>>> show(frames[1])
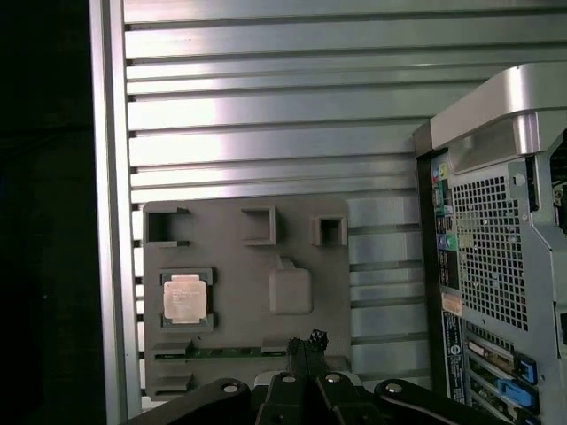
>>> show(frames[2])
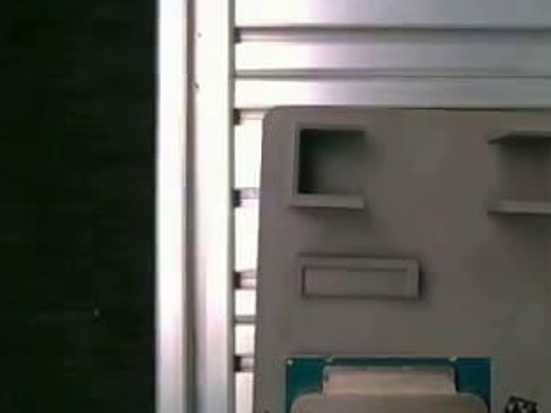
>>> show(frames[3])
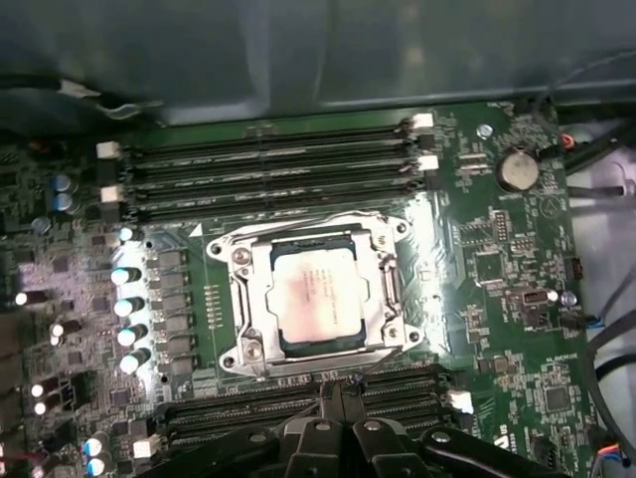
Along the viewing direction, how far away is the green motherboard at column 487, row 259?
8.3 inches
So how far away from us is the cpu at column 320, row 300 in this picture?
7.6 inches
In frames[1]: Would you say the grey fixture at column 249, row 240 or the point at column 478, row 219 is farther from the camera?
The grey fixture at column 249, row 240
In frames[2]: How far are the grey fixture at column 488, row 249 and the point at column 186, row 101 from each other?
6.4 inches
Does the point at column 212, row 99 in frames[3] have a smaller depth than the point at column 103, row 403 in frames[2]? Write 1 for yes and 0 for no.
1
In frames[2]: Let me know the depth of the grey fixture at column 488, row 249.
13.0 inches
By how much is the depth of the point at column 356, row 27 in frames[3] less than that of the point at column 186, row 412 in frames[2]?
8.5 inches
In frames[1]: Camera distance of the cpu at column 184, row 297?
14.0 inches
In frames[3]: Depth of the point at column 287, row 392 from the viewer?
7.7 inches
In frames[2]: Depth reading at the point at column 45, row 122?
47.5 inches
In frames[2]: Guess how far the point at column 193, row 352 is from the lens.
13.8 inches
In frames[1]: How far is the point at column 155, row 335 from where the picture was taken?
14.5 inches
